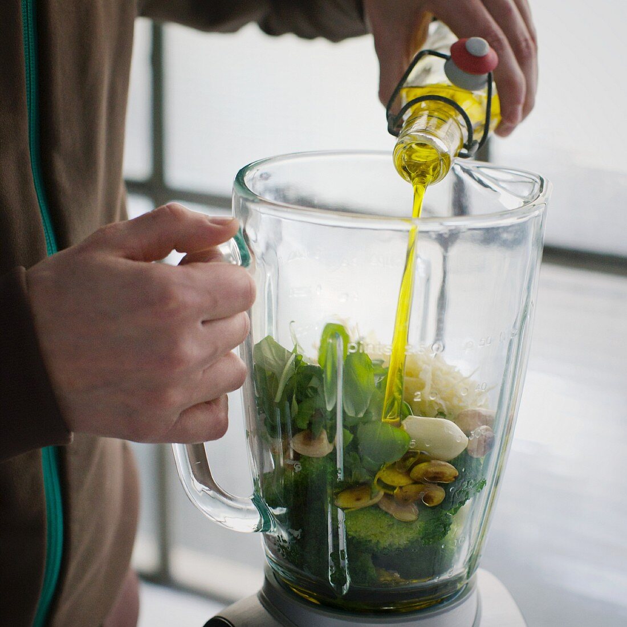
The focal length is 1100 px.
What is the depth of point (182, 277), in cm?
49.2
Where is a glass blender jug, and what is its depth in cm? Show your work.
Location: (337, 369)
Edge pixels: (349, 610), (390, 155)
Size in pixels = √((390 - 349)² + (610 - 155)²) = 457 px
Actual size ≈ 22.0 cm
Depth = focal length × actual size / size in pixels = 1100 × 22.0 / 457 = 53.0 cm
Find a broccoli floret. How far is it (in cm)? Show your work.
Location: (402, 541)
Edge pixels: (346, 529), (454, 550)
Size in pixels = √((454 - 346)² + (550 - 529)²) = 110 px
Actual size ≈ 5.2 cm
Depth = focal length × actual size / size in pixels = 1100 × 5.2 / 110 = 52.0 cm
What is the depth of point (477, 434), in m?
0.529
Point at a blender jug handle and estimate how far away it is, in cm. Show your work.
Location: (199, 462)
Edge pixels: (219, 522), (224, 244)
Size in pixels = √((224 - 219)² + (522 - 244)²) = 278 px
Actual size ≈ 13.9 cm
Depth = focal length × actual size / size in pixels = 1100 × 13.9 / 278 = 55.0 cm
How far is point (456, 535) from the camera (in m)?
0.543
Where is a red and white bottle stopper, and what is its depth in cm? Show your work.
Location: (470, 63)
Edge pixels: (457, 86), (484, 39)
Size in pixels = √((484 - 457)² + (86 - 39)²) = 54 px
Actual size ≈ 2.9 cm
Depth = focal length × actual size / size in pixels = 1100 × 2.9 / 54 = 59.1 cm
